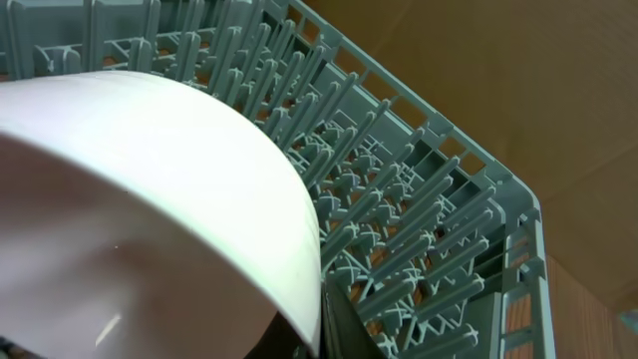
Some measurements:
Looking at this photo, what's the depth of the spot at pixel (181,305) in m?
0.133
From the camera's point of view, is the spot at pixel (312,275) or the spot at pixel (23,71) farther away?
spot at pixel (23,71)
What distance is the spot at pixel (213,324) from the camera at in m?
0.131
the spot at pixel (230,16) vs the spot at pixel (338,184), which is further away
spot at pixel (230,16)
What is the distance between the camera and the spot at pixel (146,274) in m?
0.131
